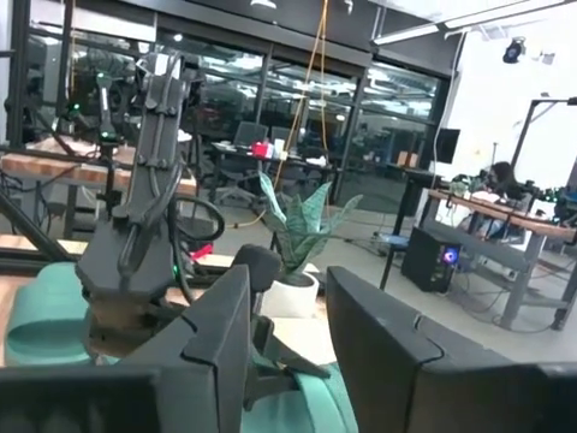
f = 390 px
- Which sits closer to the camera, pixel x=102, y=24 or pixel x=360, y=111, in this frame?
- Pixel x=102, y=24
- Does pixel x=493, y=304 or pixel x=221, y=131 sit farther from the camera?
- Pixel x=221, y=131
- Do you think pixel x=165, y=284 or pixel x=311, y=77 is closer to the camera?
- Pixel x=165, y=284
- What is the depth value of pixel x=410, y=339?
- 0.07 m
